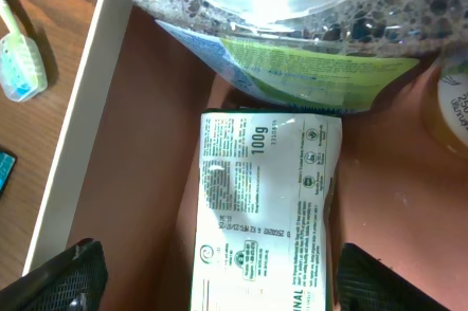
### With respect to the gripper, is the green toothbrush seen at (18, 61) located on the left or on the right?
I'm going with left.

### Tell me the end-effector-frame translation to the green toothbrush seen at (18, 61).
It's 11.3 cm left, 3.3 cm up and 12.4 cm forward in the gripper's frame.

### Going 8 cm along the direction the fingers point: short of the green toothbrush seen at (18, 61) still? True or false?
True

